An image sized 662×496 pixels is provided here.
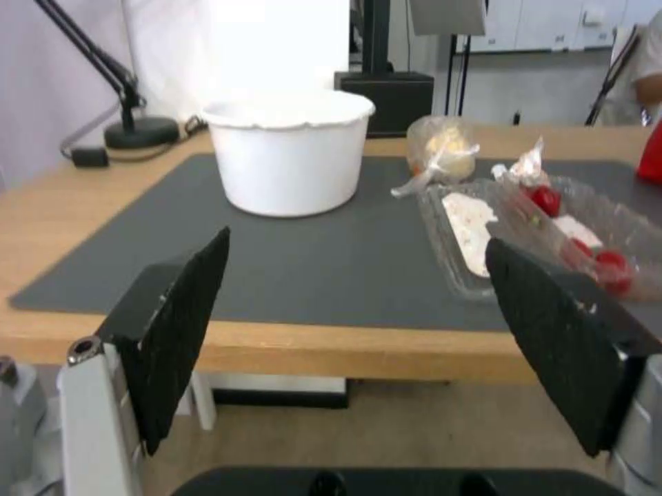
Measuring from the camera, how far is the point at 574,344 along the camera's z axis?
0.084m

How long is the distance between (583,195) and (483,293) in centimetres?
21.0

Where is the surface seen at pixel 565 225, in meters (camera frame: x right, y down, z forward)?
(0.263, -0.020, 0.373)

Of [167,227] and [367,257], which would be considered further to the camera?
[167,227]

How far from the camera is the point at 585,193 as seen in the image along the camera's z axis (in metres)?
0.392

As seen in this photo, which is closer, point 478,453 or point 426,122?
point 426,122

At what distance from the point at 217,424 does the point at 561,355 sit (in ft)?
4.095

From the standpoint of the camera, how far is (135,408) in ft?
0.251

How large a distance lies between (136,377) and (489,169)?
57.5cm

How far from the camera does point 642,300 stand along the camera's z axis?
0.285 m

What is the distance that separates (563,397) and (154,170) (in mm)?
599

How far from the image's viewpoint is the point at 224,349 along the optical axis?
26.3 cm

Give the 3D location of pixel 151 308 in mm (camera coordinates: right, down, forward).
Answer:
(-43, 11, 81)

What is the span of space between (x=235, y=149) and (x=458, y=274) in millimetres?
259

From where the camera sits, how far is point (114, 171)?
0.555 m

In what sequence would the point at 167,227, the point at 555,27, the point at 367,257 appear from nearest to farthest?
the point at 367,257 → the point at 167,227 → the point at 555,27

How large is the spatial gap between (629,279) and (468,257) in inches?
4.90

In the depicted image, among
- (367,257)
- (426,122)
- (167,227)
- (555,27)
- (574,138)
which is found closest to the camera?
(367,257)

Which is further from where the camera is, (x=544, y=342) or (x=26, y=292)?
(x=26, y=292)

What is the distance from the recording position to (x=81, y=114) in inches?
32.15

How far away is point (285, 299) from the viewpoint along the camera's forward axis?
0.296m

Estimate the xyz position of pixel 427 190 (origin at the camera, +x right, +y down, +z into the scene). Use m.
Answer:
(0.128, -0.059, 0.445)

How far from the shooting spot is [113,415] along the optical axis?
6.3cm
